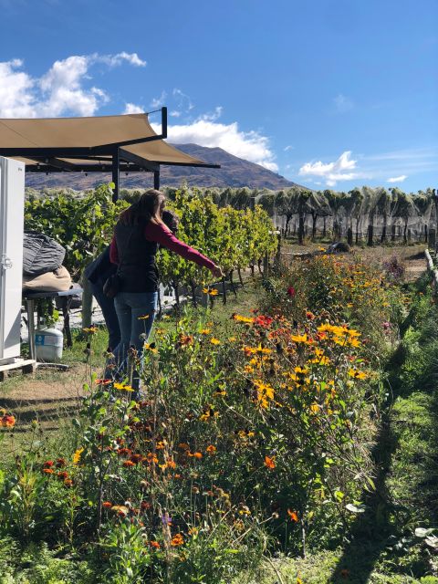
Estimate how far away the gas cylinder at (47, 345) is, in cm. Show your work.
Edge pixels: (49, 327), (49, 362)
Real span ~ 32.9 cm
Span in pixels = 362 - 327 = 35 px
Focal length ~ 650 px
Depth = focal length * real span / span in pixels = 650 * 32.9 / 35 = 611.0 cm
